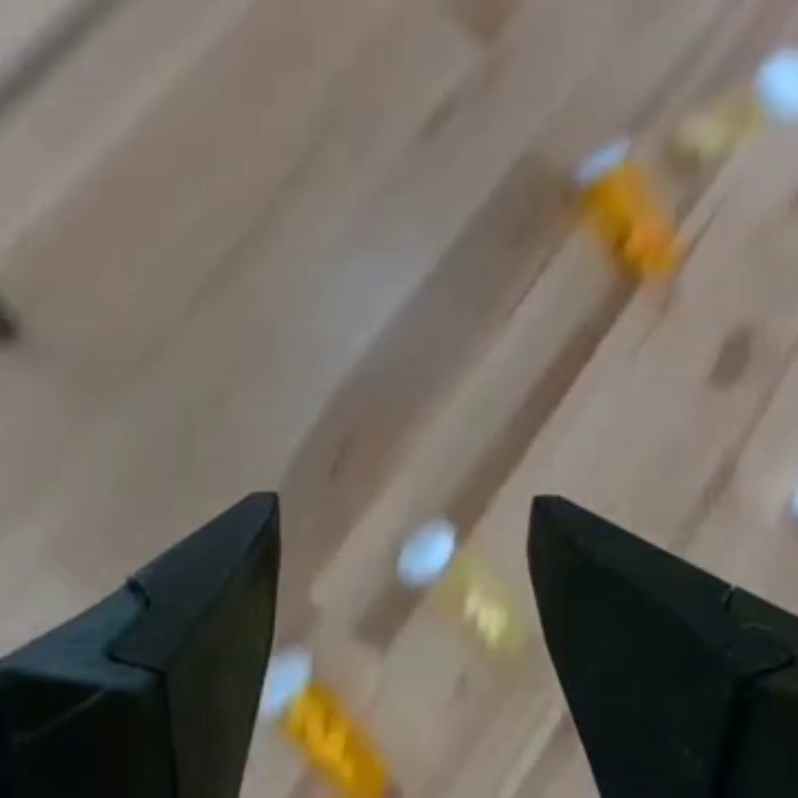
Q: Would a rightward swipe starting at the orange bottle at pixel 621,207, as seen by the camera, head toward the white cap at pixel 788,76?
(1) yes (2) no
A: 1
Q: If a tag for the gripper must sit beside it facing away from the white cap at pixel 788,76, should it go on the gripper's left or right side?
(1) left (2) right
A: 1
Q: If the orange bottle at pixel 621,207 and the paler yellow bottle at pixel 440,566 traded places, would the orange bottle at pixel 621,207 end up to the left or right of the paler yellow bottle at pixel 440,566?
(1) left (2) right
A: 1
